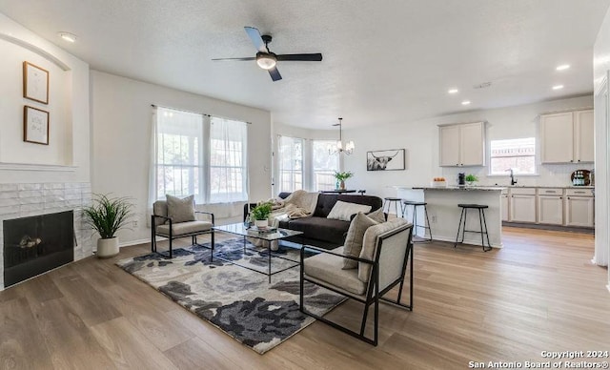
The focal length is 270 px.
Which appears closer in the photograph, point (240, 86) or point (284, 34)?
point (284, 34)

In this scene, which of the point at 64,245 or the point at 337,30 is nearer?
the point at 337,30

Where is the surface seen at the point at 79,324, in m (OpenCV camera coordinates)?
(-1.83, 1.13, 2.22)

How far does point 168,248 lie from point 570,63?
6.86 m

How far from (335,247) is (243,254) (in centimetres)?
138

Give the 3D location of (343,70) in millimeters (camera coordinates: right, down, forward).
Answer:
(608, -1808, 4309)

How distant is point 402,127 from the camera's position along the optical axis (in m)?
8.35

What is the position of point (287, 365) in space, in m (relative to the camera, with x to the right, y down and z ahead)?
(-0.11, 1.15, 1.74)

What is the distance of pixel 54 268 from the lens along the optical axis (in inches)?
140

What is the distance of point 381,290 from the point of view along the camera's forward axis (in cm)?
211

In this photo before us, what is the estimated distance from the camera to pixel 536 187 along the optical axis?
600 cm

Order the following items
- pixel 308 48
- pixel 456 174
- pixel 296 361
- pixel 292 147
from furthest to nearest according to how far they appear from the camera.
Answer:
pixel 292 147 > pixel 456 174 > pixel 308 48 > pixel 296 361

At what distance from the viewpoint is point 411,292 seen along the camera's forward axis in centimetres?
240

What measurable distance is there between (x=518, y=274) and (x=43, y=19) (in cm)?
615

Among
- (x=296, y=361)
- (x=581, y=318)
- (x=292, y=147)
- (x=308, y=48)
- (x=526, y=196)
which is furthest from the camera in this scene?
(x=292, y=147)

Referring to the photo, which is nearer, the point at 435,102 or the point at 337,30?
the point at 337,30

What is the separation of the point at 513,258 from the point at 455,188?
1402 millimetres

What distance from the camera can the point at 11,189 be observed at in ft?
10.1

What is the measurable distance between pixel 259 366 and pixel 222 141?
5.00 metres

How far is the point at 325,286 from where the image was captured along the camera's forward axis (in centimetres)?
220

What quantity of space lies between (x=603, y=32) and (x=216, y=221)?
6.48 metres

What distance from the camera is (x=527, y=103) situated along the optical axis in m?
6.34

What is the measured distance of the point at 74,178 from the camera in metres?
3.94
